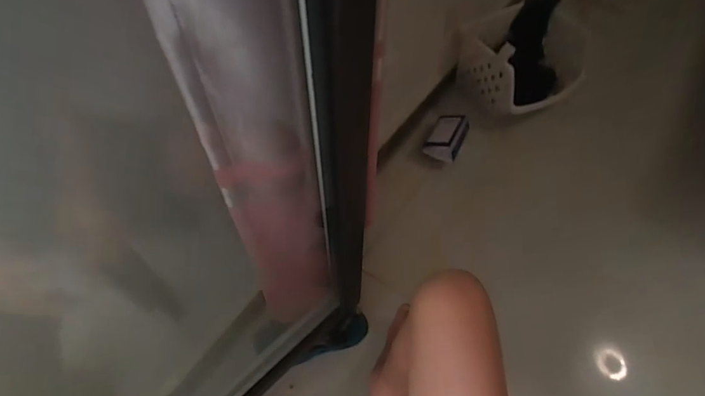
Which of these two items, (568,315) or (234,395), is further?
(568,315)

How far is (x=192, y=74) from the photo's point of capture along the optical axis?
0.357 metres

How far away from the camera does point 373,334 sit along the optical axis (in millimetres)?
862

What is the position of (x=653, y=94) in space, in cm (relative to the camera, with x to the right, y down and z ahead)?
(77.3, -26.5, 102.5)

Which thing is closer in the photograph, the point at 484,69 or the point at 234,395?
the point at 234,395

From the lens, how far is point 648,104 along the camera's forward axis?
102.8cm

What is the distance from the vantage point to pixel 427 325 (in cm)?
45.8

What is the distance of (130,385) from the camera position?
79.5cm

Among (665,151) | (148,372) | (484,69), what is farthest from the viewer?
(484,69)

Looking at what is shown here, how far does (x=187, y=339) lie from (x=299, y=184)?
1.749ft

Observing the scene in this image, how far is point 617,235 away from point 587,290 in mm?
174

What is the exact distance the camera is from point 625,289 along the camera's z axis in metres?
0.979

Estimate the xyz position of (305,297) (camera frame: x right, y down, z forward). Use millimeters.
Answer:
(-85, 185, 767)

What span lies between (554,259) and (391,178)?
0.589 meters

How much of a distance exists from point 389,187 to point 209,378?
0.575 m

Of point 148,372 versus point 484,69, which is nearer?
point 148,372

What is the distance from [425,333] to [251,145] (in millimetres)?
279

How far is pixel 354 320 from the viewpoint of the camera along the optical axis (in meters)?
0.856

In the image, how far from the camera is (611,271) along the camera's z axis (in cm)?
104.9

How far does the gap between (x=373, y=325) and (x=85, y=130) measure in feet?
2.006

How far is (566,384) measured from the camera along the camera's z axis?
102.7cm

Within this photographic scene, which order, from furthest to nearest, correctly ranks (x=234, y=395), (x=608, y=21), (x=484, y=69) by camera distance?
(x=608, y=21) → (x=484, y=69) → (x=234, y=395)

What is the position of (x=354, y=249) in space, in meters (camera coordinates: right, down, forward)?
(0.004, 0.076, 0.608)
